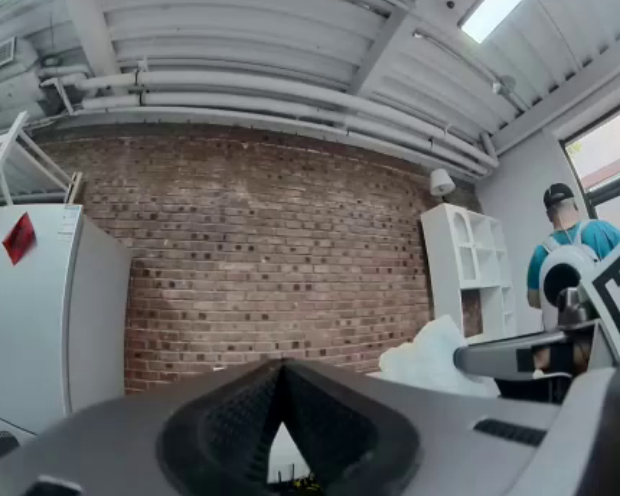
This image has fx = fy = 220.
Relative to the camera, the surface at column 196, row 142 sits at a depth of one hundred thirty-two centimetres.
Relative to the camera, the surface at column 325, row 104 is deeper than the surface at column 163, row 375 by fifty-five centimetres.
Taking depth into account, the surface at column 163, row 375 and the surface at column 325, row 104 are two hundred four centimetres apart.
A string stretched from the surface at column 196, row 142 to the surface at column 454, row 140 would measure two hundred fifteen centimetres.
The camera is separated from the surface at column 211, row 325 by one hundred seven centimetres.
